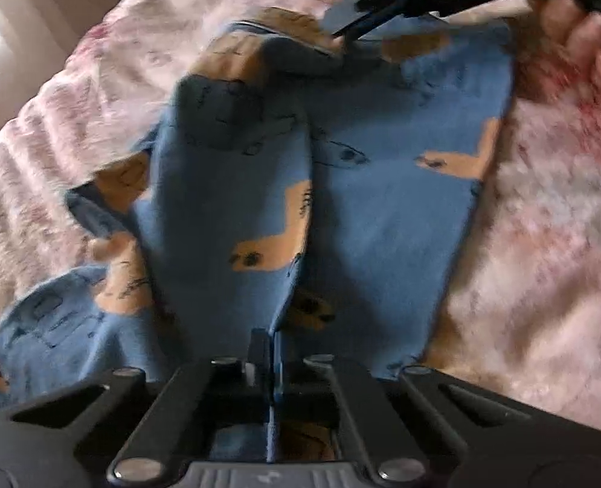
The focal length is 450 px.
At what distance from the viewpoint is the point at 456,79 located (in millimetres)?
229

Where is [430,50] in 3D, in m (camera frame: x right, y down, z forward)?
(0.079, -0.113, 0.241)

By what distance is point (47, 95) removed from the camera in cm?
39.8

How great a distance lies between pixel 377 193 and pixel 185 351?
11.1cm

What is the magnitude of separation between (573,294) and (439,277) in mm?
57

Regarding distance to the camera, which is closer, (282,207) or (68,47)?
(282,207)

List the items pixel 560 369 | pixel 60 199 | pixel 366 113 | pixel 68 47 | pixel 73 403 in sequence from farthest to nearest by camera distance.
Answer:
pixel 68 47
pixel 60 199
pixel 366 113
pixel 560 369
pixel 73 403

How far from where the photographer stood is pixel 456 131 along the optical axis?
0.214 meters

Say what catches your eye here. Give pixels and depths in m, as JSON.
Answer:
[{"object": "pink floral bedspread", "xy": [597, 234], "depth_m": 0.161}]

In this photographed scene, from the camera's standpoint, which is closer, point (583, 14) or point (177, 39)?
point (583, 14)

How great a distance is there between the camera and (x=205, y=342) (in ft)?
0.578

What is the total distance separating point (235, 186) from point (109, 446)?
174mm

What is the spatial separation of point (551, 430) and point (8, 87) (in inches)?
66.33

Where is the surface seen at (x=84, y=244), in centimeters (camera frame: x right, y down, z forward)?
(-13.4, 0.1, 25.7)

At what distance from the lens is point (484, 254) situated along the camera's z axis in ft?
0.585

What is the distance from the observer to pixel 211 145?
23.8 centimetres

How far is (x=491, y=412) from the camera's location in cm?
7.6

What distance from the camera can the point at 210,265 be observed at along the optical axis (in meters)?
0.208
